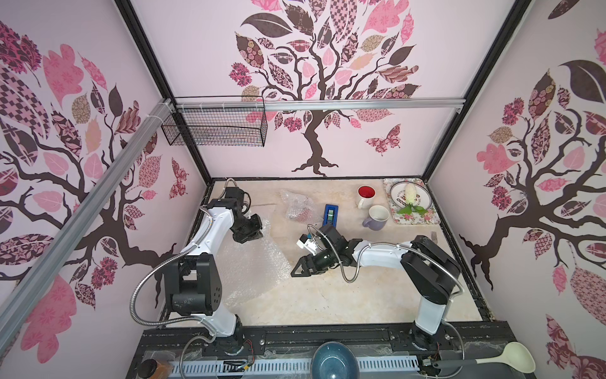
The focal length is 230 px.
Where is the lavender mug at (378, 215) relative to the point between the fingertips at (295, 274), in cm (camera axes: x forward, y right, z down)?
20.0, 36.0, -19.9
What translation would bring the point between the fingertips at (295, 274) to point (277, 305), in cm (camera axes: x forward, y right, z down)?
0.3, -6.6, 11.5
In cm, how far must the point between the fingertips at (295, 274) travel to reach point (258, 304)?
17.7
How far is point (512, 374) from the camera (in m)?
0.70
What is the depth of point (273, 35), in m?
0.77
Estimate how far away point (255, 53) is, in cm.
80.8
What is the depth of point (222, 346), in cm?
68.2
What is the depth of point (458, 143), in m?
1.05
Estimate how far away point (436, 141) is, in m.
1.13
